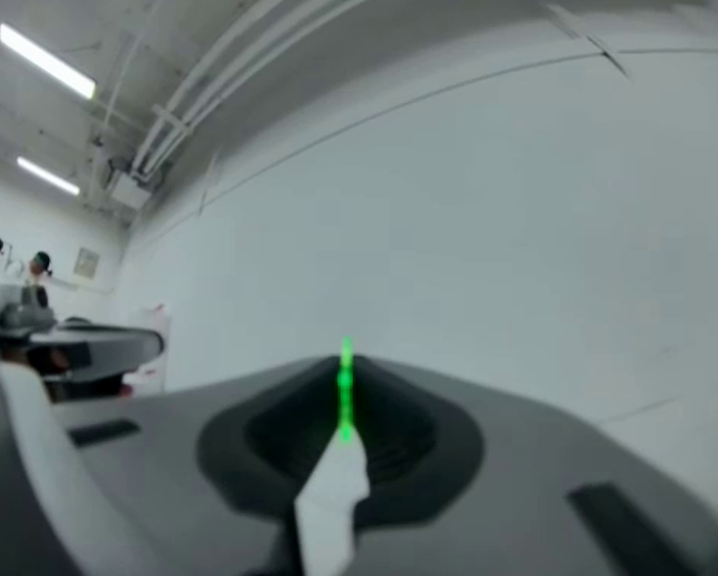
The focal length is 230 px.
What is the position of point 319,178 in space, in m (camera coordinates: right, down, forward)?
(-0.156, -0.434, 0.849)

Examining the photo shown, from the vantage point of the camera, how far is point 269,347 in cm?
79.9

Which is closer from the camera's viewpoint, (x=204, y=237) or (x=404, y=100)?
(x=404, y=100)

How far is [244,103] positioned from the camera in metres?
1.72

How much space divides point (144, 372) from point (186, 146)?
309.2 cm

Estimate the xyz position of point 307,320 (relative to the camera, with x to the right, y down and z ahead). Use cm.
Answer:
(-16.3, 10.6, 73.8)

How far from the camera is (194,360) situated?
3.484ft

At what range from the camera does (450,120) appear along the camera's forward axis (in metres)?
0.61

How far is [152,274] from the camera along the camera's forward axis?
184.1cm

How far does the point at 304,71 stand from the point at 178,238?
1.71 metres

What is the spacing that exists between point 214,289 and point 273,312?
0.51m

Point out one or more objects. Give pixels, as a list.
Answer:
- stick (345,395)

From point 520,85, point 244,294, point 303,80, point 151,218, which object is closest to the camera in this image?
point 520,85

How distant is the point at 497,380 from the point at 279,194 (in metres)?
1.04

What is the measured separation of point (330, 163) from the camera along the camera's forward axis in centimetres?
83.6

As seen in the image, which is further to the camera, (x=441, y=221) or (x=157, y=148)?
(x=157, y=148)

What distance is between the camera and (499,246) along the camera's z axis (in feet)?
1.64

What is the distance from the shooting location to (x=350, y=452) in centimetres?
58.3
